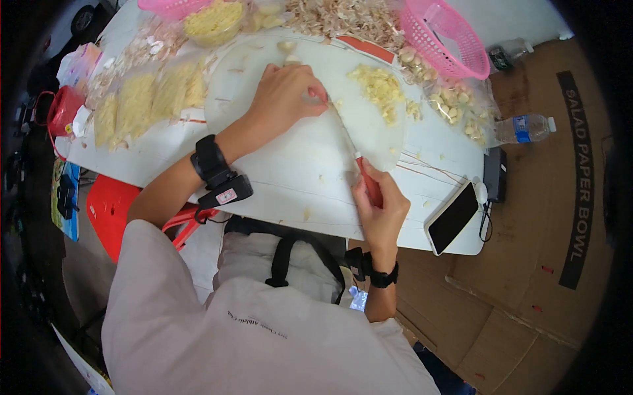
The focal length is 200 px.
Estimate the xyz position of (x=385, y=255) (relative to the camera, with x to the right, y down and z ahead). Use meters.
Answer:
(0.113, 0.088, 0.283)

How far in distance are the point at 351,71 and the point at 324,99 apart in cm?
8.4

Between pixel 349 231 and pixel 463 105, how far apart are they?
14.45 inches

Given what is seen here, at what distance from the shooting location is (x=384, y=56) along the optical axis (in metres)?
0.28

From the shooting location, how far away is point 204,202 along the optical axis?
23.1cm

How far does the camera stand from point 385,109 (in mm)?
289

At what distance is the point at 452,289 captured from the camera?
0.46 meters

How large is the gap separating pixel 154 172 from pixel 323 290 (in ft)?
1.19

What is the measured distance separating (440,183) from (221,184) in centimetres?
37.2

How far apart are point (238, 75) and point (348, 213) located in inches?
10.66

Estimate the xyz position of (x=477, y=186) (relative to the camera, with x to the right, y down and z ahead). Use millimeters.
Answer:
(378, -26, 343)

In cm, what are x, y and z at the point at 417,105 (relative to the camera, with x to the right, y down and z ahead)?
(19.8, -17.2, 31.1)

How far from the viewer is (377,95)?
282 millimetres

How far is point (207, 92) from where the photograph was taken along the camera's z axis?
24.8cm

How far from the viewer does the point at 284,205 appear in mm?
280

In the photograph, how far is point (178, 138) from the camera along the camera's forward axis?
24.6 centimetres

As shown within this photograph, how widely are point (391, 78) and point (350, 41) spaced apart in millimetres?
101

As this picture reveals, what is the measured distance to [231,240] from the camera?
41.0 centimetres
